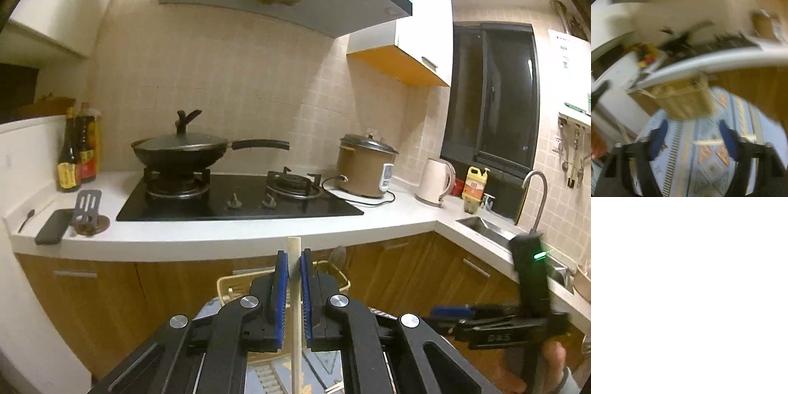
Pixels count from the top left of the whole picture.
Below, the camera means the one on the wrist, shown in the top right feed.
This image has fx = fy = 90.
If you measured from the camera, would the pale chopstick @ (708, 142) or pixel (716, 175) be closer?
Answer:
pixel (716, 175)
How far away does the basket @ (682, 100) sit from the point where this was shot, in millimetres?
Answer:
272
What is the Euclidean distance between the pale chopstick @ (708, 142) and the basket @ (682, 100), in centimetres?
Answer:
15.2
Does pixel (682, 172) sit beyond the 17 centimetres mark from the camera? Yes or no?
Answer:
Yes.
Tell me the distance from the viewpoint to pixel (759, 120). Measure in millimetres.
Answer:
226
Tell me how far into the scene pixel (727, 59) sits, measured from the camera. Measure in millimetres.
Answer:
364
